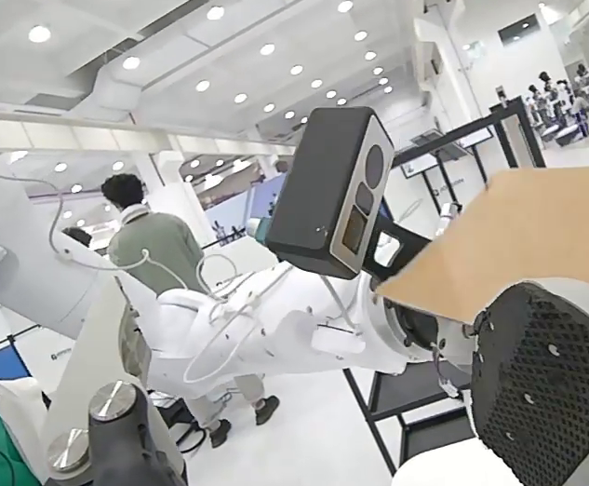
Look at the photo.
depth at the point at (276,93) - 21 ft
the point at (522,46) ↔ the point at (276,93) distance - 11 ft
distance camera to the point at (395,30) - 20 ft
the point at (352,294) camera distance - 1 ft
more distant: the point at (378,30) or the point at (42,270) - The point at (378,30)
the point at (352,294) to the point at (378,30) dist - 21 ft
